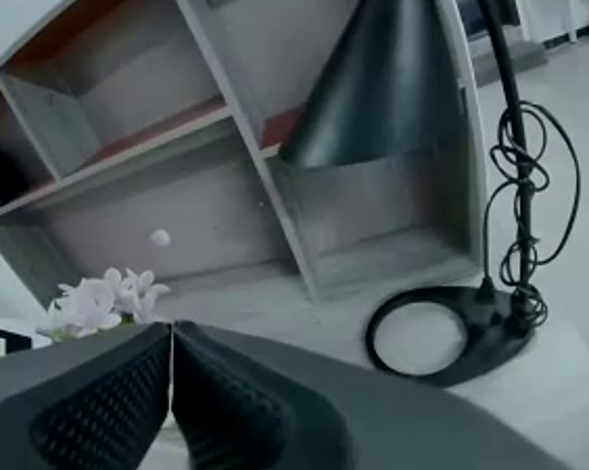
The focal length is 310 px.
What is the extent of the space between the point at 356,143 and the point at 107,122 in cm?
46.5

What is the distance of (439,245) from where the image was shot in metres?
0.55

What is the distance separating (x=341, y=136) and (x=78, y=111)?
491 millimetres

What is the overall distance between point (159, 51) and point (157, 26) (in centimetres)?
4.0

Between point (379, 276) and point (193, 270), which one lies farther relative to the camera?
point (193, 270)

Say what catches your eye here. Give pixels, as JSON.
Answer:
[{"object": "flowers", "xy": [105, 301]}]

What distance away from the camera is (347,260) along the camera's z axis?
59.6 centimetres

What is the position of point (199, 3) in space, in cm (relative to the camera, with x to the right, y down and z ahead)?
(-9.8, -28.1, 30.7)

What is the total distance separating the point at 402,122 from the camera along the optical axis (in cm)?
21.6

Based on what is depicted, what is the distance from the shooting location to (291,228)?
440 millimetres

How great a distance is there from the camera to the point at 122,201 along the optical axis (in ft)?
1.89

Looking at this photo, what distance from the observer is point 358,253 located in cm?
59.7

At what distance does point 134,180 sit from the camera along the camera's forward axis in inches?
21.46

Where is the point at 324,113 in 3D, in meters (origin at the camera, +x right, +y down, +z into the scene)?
(0.026, -0.089, 0.232)

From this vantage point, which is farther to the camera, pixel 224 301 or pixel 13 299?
pixel 13 299

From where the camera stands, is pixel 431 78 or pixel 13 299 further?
pixel 13 299

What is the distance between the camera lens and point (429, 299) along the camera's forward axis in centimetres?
47.5

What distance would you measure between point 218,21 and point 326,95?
25.7 cm
